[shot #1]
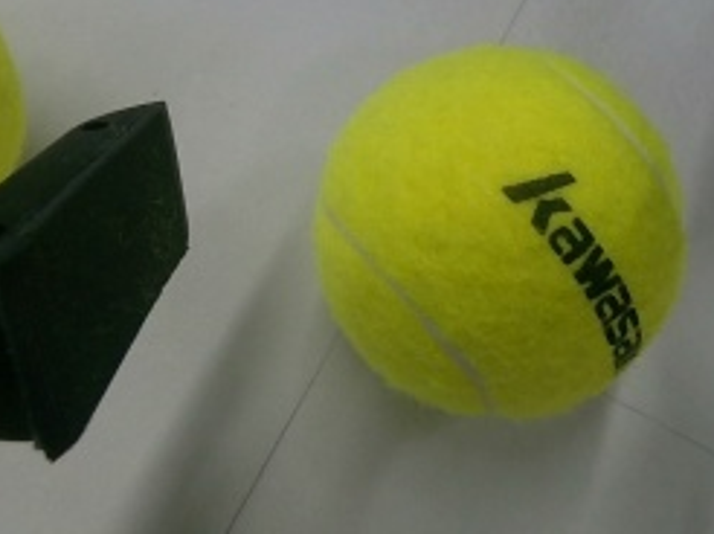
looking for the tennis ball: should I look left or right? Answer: Right.
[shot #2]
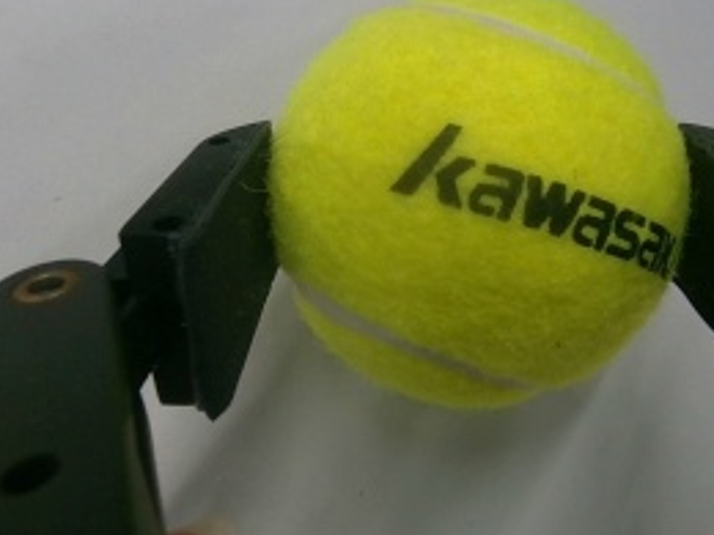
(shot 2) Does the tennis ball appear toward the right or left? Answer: Right.
